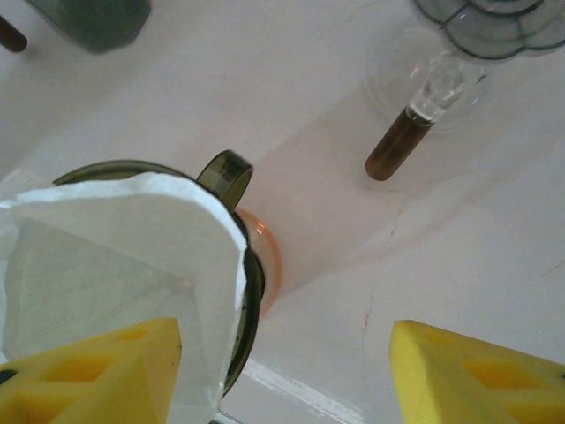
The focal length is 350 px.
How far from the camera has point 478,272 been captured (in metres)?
0.28

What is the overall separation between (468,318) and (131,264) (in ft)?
0.83

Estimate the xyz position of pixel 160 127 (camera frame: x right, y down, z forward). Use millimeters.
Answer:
(-107, -75, 307)

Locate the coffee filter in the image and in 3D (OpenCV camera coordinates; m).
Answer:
(107, 256), at (-0.082, 0.021, 0.162)

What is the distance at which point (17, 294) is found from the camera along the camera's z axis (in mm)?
136

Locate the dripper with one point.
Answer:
[124, 164]

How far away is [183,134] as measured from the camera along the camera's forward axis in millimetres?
305

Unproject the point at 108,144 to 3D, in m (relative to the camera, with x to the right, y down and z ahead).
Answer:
(-0.155, -0.061, 0.309)

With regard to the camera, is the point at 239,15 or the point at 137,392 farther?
the point at 239,15

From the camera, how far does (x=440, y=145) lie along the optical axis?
28.8 centimetres

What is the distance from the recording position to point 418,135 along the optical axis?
0.701 feet

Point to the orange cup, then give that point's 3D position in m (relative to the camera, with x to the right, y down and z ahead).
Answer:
(271, 260), at (-0.008, 0.040, 0.288)

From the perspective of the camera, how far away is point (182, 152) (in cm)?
30.3

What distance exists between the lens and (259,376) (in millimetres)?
283

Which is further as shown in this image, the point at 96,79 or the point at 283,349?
the point at 96,79

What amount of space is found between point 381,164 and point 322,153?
0.07 m

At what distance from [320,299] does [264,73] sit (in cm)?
20.0

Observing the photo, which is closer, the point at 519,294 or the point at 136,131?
the point at 519,294

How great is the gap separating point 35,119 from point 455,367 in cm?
37.8

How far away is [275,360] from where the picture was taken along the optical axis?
0.930ft
